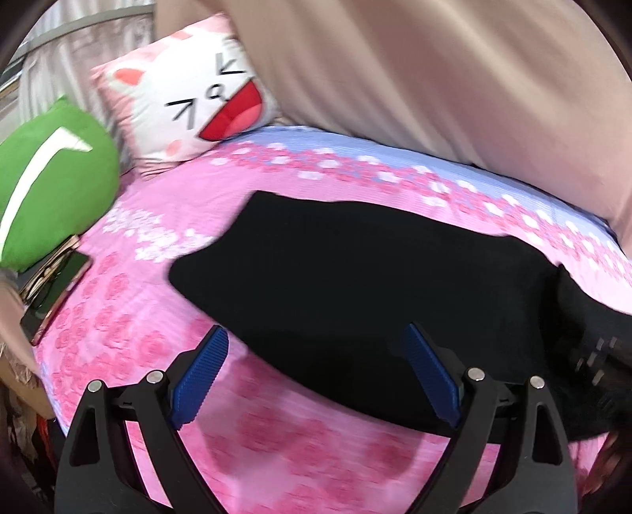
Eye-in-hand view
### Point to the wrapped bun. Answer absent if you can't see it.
absent

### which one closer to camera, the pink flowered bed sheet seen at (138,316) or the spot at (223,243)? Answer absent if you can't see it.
pink flowered bed sheet seen at (138,316)

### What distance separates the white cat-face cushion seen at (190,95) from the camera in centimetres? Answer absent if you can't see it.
35.9

